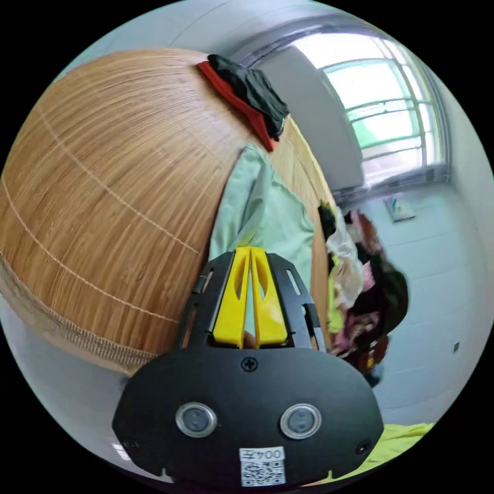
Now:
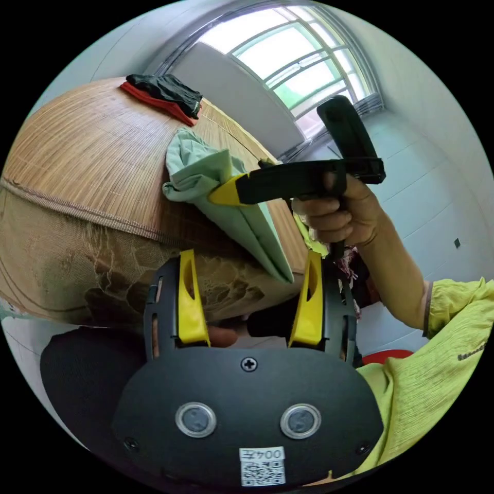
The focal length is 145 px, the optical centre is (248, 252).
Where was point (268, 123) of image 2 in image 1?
[336, 155]
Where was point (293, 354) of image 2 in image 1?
on the gripper
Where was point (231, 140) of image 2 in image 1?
[301, 173]
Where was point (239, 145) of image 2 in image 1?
[307, 182]
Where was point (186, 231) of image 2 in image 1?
hidden
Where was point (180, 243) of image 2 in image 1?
hidden
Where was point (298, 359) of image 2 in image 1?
on the gripper
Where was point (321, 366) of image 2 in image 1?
on the gripper
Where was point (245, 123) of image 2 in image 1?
[314, 146]
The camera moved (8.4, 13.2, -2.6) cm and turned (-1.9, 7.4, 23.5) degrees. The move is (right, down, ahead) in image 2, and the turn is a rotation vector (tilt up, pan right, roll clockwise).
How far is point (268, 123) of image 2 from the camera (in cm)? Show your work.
Match in image 1: (336, 155)
Lens distortion: too large to triangulate
Depth by eye ≈ 158.1 cm
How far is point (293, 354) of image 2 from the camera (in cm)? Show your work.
Match in image 1: it moves with the camera, so can't triangulate
Depth by eye ≈ 4.8 cm
